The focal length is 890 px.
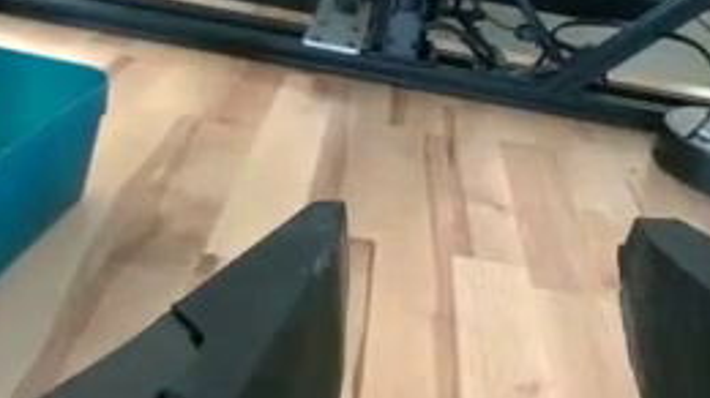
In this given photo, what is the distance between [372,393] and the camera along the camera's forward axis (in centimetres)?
32.7

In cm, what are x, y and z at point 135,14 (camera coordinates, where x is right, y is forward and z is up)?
(-14.5, 58.3, 12.2)

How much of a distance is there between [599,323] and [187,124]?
23.3 cm

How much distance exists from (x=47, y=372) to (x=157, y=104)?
20.6 centimetres

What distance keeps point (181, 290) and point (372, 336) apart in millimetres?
77

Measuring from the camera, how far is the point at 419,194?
0.450m

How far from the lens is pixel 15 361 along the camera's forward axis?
313 mm

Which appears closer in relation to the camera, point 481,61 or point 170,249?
point 170,249

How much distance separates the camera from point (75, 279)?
35.4cm

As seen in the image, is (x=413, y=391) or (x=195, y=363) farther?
(x=413, y=391)

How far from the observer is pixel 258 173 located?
1.454 ft

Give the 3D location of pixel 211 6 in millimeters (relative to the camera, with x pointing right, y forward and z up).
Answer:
(-101, 624, 137)

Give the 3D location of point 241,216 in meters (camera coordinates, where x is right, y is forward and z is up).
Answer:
(-0.051, 0.408, -0.007)

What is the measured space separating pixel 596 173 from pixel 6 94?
1.033ft

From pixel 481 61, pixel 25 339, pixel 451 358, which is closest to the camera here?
pixel 25 339

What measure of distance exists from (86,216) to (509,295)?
7.29 inches

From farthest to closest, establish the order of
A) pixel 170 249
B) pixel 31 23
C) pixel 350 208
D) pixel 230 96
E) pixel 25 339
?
pixel 31 23 → pixel 230 96 → pixel 350 208 → pixel 170 249 → pixel 25 339

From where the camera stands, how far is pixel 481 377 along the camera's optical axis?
342 mm

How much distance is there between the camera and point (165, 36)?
0.580 meters

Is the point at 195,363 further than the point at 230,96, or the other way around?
the point at 230,96

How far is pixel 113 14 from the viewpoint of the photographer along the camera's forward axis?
1.905 ft

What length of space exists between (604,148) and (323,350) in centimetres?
46.9

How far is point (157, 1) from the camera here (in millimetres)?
620
